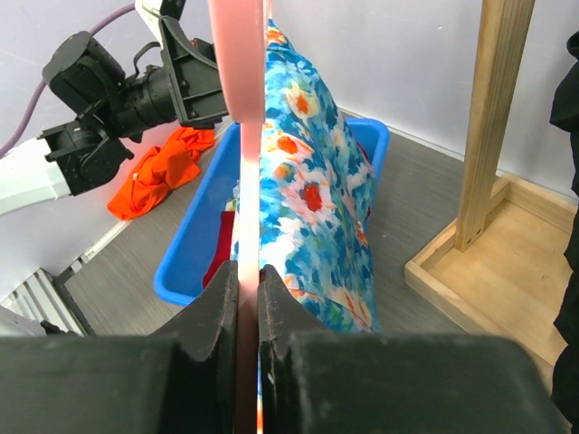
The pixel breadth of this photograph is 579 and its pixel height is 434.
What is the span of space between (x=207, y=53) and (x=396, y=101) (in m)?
0.507

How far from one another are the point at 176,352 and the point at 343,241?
0.244m

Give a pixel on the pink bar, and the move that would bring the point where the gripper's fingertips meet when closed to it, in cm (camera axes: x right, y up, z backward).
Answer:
(238,90), offset (0.2, 5.6, 3.6)

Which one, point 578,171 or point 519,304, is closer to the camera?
point 578,171

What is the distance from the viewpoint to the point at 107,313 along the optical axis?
2.455 ft

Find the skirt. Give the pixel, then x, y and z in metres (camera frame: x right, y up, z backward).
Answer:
[310,199], at (0.013, 0.011, -0.258)

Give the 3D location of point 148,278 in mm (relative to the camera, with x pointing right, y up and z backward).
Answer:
(-287, -124, -771)

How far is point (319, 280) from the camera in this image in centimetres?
23.3

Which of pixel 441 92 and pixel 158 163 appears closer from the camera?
pixel 441 92

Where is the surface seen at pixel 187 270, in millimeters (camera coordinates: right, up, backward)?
(-177, -93, -665)

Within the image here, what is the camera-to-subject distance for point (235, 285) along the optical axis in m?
0.113

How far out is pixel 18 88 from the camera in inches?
25.89

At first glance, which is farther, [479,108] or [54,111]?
[54,111]

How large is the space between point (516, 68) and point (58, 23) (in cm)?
70.9

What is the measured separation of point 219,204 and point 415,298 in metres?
0.380

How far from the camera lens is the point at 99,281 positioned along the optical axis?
0.798m

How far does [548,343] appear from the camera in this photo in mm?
549

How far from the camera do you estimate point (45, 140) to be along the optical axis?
406 millimetres

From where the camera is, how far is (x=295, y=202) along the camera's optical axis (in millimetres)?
246
